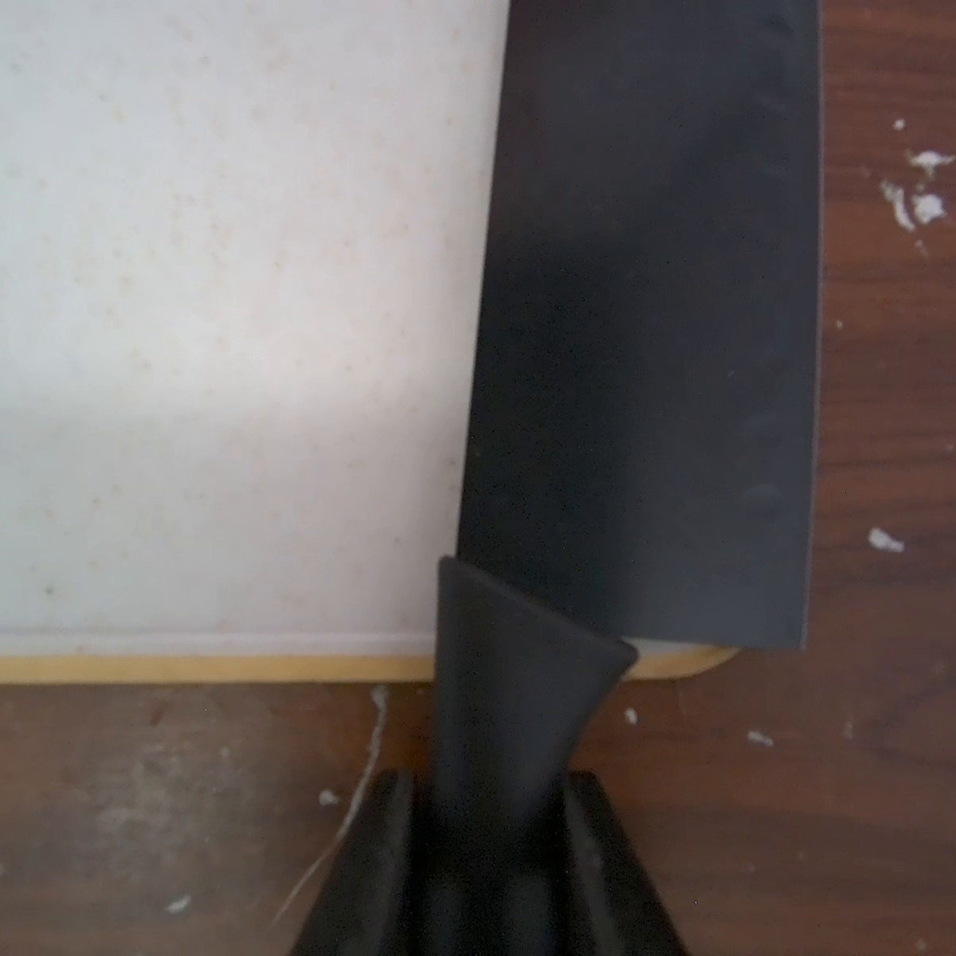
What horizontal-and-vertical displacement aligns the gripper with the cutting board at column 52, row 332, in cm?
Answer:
left: 7.9, up: 6.5
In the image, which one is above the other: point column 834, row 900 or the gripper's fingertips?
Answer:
the gripper's fingertips
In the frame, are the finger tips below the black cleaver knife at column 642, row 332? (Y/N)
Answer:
Y
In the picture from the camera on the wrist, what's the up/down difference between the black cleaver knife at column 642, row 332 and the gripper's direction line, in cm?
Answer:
up: 6.5
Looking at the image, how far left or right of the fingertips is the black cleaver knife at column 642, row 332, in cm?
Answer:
right: 3.6
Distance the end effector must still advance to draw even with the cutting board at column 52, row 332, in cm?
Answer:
4.1
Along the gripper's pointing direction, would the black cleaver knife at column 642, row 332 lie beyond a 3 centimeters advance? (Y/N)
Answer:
Y
